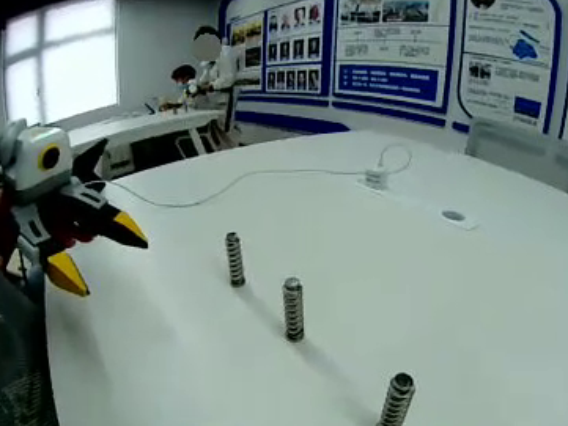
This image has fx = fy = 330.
From where this photo was taken, how far away is pixel (321, 313)?
Answer:
Close to 0.300 metres.
Quick one: pixel (165, 255) or pixel (291, 76), which is farther out from the camera?
Answer:
I'd go with pixel (291, 76).
the camera and pixel (362, 252) more than 0.98 metres apart? Yes or no?
Answer:
no
Quick one: pixel (345, 24) or pixel (553, 90), which is farther out from the camera?
Answer:
Pixel (345, 24) is the farther one.
Pixel (378, 370): more than 0.42 metres from the lens or not? Yes or no?
Answer:
no
Work out how far pixel (321, 313) is from pixel (362, 252).
Answer:
Roughly 0.129 metres.
Length of the straight line joining pixel (291, 76) and pixel (378, 370)?
Answer:
They're about 3.619 metres apart.
